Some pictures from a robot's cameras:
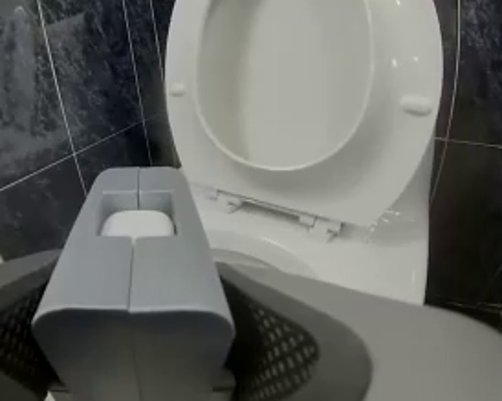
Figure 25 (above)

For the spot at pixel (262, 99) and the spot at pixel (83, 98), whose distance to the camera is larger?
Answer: spot at pixel (83, 98)
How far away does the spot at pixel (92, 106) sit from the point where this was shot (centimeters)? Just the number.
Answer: 50.7
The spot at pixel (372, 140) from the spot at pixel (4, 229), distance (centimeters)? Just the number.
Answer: 60.7
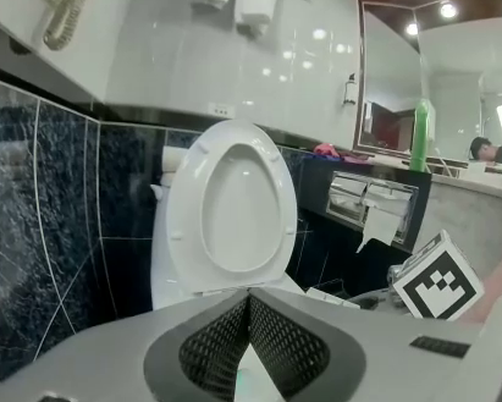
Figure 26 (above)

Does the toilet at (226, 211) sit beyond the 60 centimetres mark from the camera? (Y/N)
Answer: N.
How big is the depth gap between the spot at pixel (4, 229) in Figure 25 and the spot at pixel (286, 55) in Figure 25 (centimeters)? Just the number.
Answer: 6.3
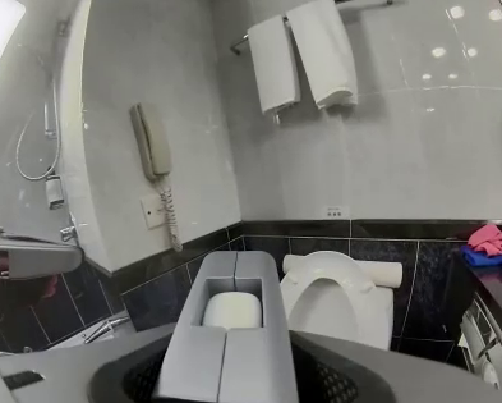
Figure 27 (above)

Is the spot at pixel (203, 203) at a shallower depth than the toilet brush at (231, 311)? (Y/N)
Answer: N.
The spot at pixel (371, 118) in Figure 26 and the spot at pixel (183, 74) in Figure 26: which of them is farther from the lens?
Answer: spot at pixel (371, 118) in Figure 26
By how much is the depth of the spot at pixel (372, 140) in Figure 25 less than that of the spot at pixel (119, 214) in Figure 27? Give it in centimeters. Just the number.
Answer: 13.5
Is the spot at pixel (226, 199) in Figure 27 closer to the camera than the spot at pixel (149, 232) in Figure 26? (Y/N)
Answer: N.
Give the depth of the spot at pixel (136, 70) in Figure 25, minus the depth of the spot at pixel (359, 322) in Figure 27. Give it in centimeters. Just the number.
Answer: 21.3
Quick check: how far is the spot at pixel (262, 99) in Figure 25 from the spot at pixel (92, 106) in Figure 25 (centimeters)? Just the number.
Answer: 38.8
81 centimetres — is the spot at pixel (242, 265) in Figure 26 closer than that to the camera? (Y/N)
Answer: Y.
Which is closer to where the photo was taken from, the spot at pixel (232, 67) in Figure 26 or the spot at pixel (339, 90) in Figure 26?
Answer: spot at pixel (232, 67) in Figure 26
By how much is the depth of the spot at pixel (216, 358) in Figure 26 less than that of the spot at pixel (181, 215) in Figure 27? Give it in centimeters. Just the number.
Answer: 52.0
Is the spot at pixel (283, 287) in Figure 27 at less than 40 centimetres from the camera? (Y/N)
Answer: N.
